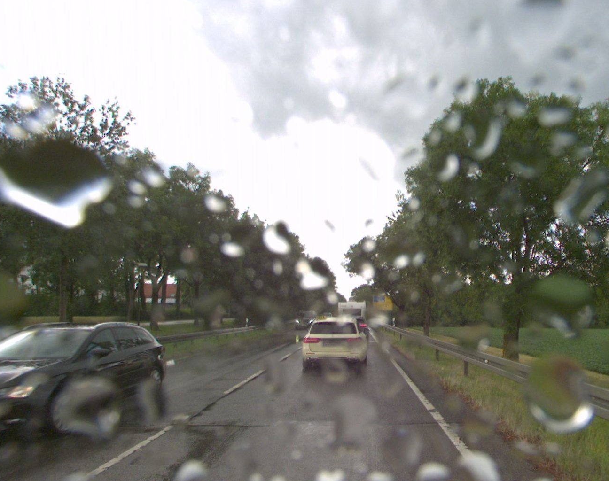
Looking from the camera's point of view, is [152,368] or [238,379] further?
[238,379]

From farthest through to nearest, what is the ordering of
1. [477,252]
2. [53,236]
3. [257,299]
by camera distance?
[257,299], [53,236], [477,252]

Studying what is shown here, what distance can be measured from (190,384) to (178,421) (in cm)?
381

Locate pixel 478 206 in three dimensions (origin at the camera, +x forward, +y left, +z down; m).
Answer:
(12.66, -4.91, -0.91)

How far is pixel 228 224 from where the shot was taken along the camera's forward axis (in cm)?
3709

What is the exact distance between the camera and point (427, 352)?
51.8 ft

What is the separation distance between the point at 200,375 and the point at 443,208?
8039 millimetres

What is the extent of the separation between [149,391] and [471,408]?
576 centimetres

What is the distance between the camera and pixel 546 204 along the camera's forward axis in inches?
531

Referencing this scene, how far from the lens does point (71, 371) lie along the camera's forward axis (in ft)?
21.6

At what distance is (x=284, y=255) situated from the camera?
4468cm

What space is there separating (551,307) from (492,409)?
273 inches

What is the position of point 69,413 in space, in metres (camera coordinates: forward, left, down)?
(6.32, 3.21, 2.36)

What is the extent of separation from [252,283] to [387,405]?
38185mm

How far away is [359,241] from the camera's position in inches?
2094

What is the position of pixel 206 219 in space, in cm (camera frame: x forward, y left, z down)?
(3785, 762, -144)

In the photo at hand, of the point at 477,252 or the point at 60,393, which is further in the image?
the point at 477,252

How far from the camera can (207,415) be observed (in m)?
6.72

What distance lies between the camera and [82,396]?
6.50 meters

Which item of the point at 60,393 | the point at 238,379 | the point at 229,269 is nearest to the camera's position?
the point at 60,393

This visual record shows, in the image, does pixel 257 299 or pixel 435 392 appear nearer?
pixel 435 392

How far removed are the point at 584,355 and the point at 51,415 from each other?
28.3 m

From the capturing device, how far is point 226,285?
44638 millimetres
